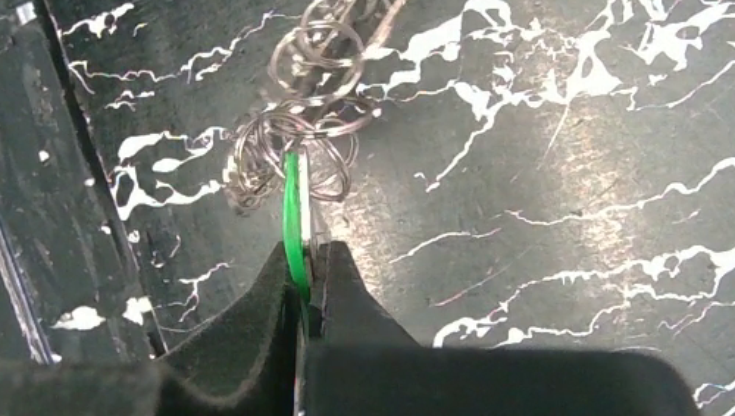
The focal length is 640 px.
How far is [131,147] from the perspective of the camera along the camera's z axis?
32.0cm

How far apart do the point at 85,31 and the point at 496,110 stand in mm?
207

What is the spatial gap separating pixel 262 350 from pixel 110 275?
28.3 centimetres

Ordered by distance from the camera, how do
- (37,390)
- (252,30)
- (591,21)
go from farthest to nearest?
(252,30)
(591,21)
(37,390)

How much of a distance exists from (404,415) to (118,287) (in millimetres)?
335

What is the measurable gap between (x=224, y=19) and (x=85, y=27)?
7.4 cm

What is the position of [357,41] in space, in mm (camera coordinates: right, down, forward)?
(-5, -77, 291)

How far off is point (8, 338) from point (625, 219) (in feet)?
1.08

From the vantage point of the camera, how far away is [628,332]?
29.6 cm

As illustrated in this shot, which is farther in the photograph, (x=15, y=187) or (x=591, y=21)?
(x=15, y=187)

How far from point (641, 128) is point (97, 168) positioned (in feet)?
0.87

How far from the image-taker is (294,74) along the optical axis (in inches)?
11.77

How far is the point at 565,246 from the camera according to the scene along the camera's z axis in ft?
0.96

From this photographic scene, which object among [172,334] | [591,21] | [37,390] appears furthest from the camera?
[172,334]

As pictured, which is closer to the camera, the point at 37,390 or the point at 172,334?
the point at 37,390

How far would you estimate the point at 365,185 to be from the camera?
30.4 centimetres

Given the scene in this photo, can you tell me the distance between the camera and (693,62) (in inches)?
10.70

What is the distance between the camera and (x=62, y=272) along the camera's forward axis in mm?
341

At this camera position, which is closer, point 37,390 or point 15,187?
point 37,390

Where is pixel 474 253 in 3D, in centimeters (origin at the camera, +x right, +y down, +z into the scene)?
(4.9, 2.1, 30.1)

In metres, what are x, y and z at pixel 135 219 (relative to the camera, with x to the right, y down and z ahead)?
(-0.120, 0.006, 0.326)

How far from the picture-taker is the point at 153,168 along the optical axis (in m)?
0.32

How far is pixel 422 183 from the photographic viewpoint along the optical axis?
0.30 meters
